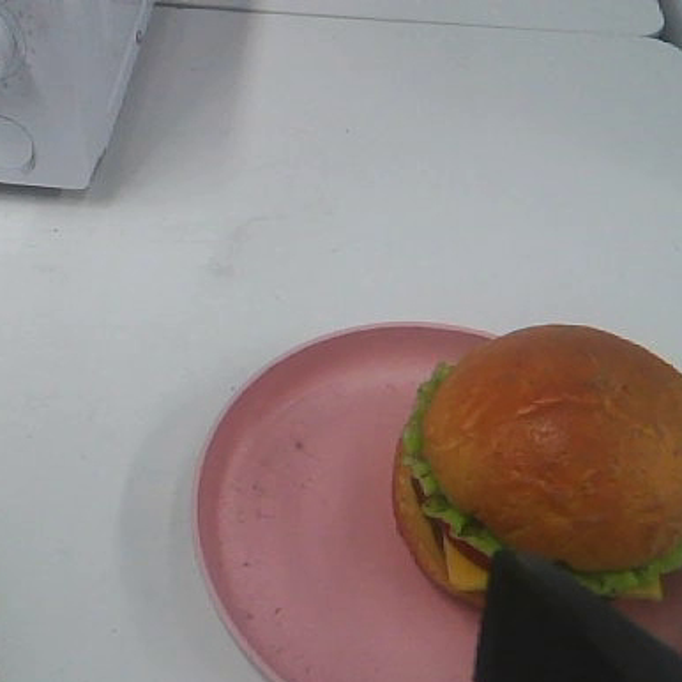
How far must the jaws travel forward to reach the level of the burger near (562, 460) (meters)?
approximately 0.161 metres
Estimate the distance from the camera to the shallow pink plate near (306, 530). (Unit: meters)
approximately 0.387 metres
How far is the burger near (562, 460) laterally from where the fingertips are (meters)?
right by 0.112 metres
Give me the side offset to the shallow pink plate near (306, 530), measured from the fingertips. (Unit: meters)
right by 0.037 metres
